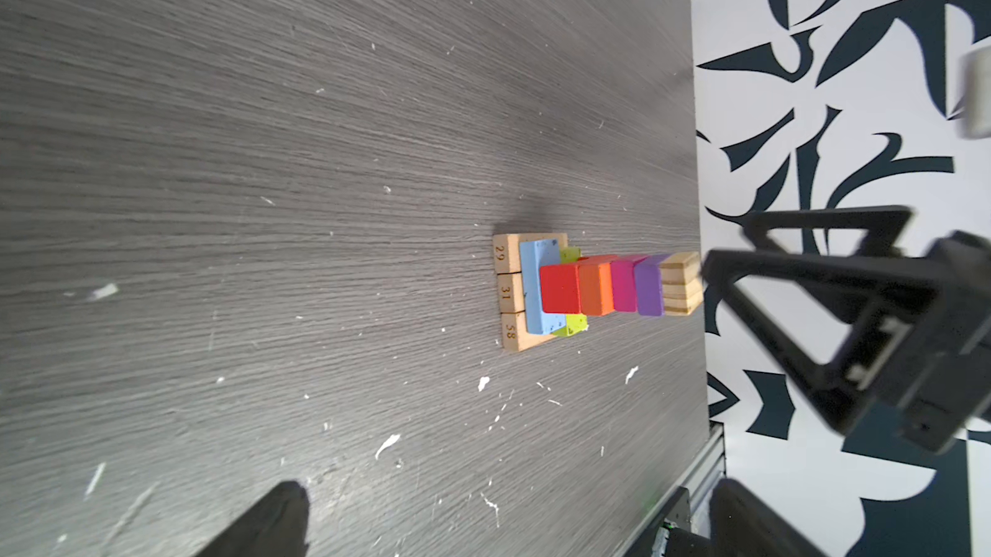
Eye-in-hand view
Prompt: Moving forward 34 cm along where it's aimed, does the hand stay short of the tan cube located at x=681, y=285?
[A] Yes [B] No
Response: B

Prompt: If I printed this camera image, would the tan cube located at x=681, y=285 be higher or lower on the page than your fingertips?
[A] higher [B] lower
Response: A

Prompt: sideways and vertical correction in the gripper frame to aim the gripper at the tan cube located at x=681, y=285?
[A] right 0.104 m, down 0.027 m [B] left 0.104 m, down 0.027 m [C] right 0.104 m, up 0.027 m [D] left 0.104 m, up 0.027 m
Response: A

